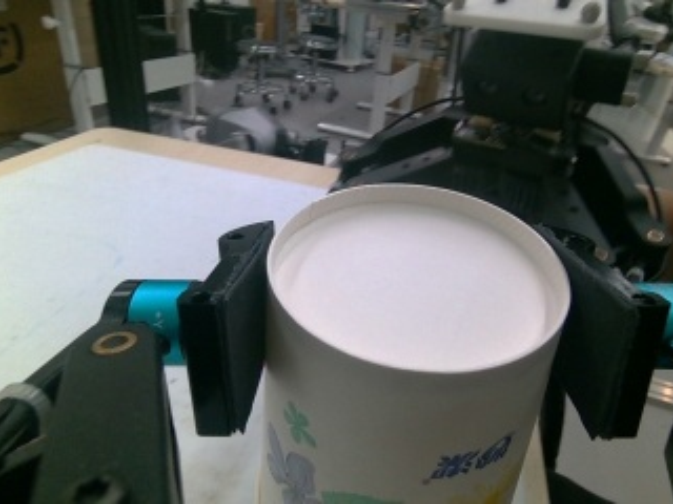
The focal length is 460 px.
Query: depth of the spot at (667, 103) relative to the spot at (99, 267), how much more
(1) 8.6 feet
(2) 4.3 feet
Result: (1)
Query: the spot at (289, 108) further from lens than the spot at (503, 372)
(1) No
(2) Yes
Result: (2)
Query: Along the camera's depth axis, how much farther is the spot at (76, 53) than the spot at (123, 53)?
(1) 4.0 feet
(2) 6.8 feet
(3) 2.3 feet
Result: (3)
Query: What is the depth value of the spot at (110, 267)?
(1) 2.0 feet
(2) 1.2 feet
Result: (2)
Query: The spot at (110, 267) is how far from the spot at (76, 53)?
(1) 3.3 feet
(2) 4.7 feet
(3) 2.3 feet
(4) 6.6 feet
Result: (4)
Query: how far apart the spot at (289, 108) and the spot at (99, 267)
(1) 9.9 feet
(2) 2.6 feet
(3) 6.4 feet
(4) 4.1 feet
Result: (1)
